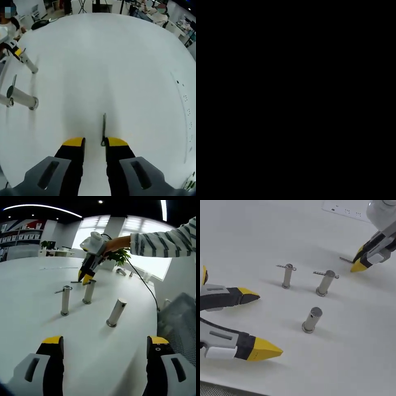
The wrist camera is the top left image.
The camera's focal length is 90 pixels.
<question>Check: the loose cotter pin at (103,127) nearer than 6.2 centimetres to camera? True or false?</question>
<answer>False</answer>
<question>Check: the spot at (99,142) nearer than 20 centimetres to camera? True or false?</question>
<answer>True</answer>
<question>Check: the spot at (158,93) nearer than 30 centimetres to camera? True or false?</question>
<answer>True</answer>
